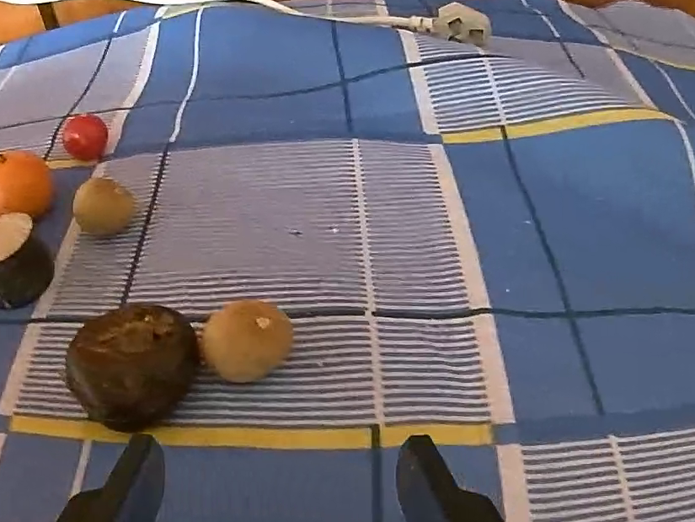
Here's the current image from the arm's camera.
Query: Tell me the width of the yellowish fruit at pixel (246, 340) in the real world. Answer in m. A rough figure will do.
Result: Approximately 0.03 meters
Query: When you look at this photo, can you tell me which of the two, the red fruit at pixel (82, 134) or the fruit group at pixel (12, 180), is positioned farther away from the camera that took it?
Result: The red fruit
